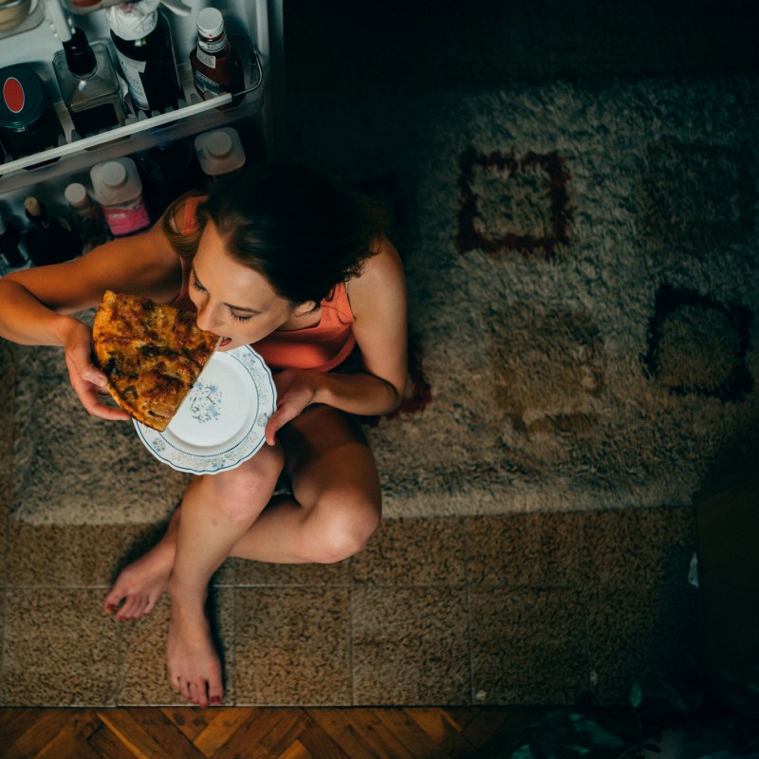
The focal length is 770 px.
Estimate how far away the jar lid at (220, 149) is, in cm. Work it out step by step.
Endpoints: (197, 159), (242, 145)
Real size ≈ 8.5 cm
Apparent size = √((242 − 197)² + (159 − 145)²) = 47 px
Depth = focal length × real size / apparent size = 770 × 8.5 / 47 = 139.3 cm
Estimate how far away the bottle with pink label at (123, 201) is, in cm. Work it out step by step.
Endpoints: (110, 160), (127, 235)
Real size ≈ 14.2 cm
Apparent size = √((127 − 110)² + (235 − 160)²) = 77 px
Depth = focal length × real size / apparent size = 770 × 14.2 / 77 = 142.0 cm
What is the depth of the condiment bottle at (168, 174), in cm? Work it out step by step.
Endpoints: (142, 150), (159, 217)
Real size ≈ 13.0 cm
Apparent size = √((159 − 142)² + (217 − 150)²) = 69 px
Depth = focal length × real size / apparent size = 770 × 13.0 / 69 = 145.1 cm
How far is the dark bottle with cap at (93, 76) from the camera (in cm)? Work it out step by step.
Endpoints: (75, 28), (107, 131)
Real size ≈ 16.8 cm
Apparent size = √((107 − 75)² + (131 − 28)²) = 108 px
Depth = focal length × real size / apparent size = 770 × 16.8 / 108 = 119.8 cm
